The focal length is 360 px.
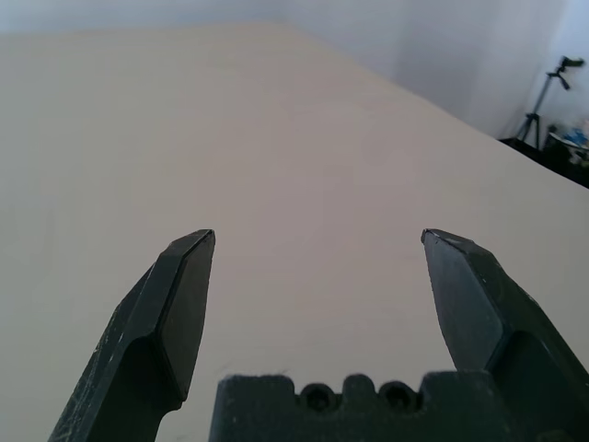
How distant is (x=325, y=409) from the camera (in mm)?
61

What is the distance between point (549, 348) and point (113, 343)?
86 millimetres

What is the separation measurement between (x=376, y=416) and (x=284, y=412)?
0.048ft

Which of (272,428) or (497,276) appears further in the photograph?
(497,276)

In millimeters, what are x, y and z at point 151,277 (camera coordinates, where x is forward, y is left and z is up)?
(88, 33, -14)

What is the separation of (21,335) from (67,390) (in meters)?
0.045

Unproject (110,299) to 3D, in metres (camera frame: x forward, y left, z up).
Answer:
(0.197, 0.097, -0.043)

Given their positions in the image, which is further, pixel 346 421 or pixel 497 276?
pixel 497 276

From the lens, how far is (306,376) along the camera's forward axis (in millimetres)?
164

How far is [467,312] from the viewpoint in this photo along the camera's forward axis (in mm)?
90

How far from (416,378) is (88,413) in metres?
0.143

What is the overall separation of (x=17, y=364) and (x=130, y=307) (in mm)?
132

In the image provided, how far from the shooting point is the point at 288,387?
0.203 feet

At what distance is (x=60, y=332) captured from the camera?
18.0cm

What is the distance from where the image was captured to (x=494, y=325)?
78mm

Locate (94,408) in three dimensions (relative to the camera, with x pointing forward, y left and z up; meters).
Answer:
(0.061, 0.033, -0.032)

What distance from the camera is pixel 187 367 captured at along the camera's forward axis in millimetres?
90

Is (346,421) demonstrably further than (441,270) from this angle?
No

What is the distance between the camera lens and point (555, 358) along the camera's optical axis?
0.068 metres

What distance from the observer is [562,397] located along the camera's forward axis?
0.065 metres
